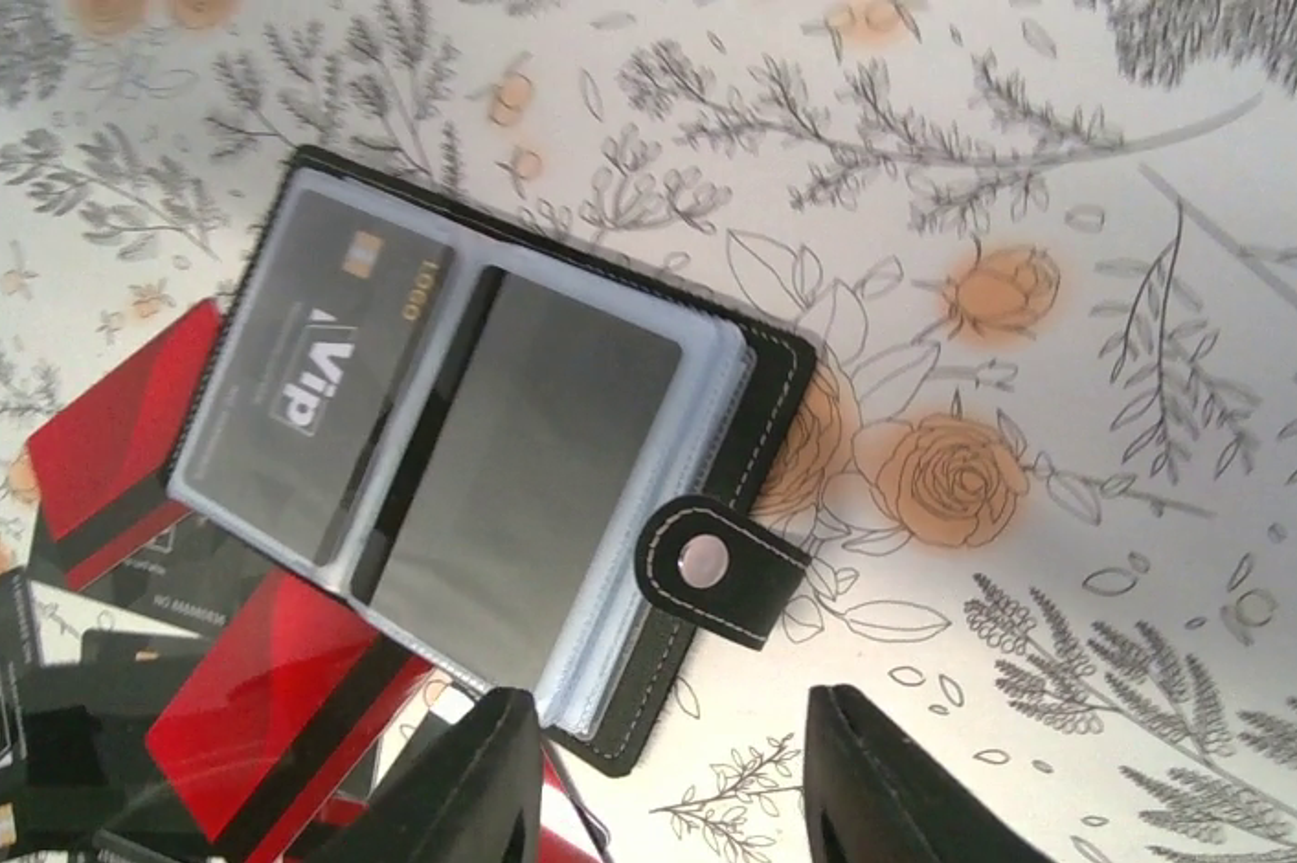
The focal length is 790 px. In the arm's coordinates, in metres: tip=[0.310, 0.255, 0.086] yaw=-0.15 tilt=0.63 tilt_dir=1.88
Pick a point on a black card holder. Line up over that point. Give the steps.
Black card holder: pixel (735, 606)
Where the gripper would land: (797, 647)
Gap right in the picture ≈ -0.007 m
Gap up in the picture ≈ 0.010 m
Picture right, in the arm's axes = (cos(yaw), sin(yaw)) = (cos(-0.15), sin(-0.15)) = (0.989, -0.149)
Picture up, in the arm's axes = (-sin(yaw), cos(yaw)) = (0.149, 0.989)
Move = gap right × picture right + gap up × picture up = -0.007 × (0.989, -0.149) + 0.010 × (0.149, 0.989) = (-0.005, 0.011) m
New position = tip + move = (0.310, 0.255) + (-0.005, 0.011) = (0.305, 0.266) m
Length of the move = √((-0.005)² + 0.011²) = 0.012 m
Already lined up (within 0.02 m)? 0.012 < 0.02, so yes
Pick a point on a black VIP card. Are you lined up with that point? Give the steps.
Black VIP card: pixel (351, 270)
Where the gripper would land: (797, 647)
Gap right in the picture ≈ -0.109 m
Gap up in the picture ≈ 0.091 m
Picture right, in the arm's axes = (cos(yaw), sin(yaw)) = (cos(-0.15), sin(-0.15)) = (0.989, -0.149)
Picture up, in the arm's axes = (-sin(yaw), cos(yaw)) = (0.149, 0.989)
Move = gap right × picture right + gap up × picture up = -0.109 × (0.989, -0.149) + 0.091 × (0.149, 0.989) = (-0.094, 0.106) m
New position = tip + move = (0.310, 0.255) + (-0.094, 0.106) = (0.216, 0.361) m
Length of the move = √((-0.094)² + 0.106²) = 0.142 m
Lined up (within 0.02 m)? 0.142 ≥ 0.02, so no
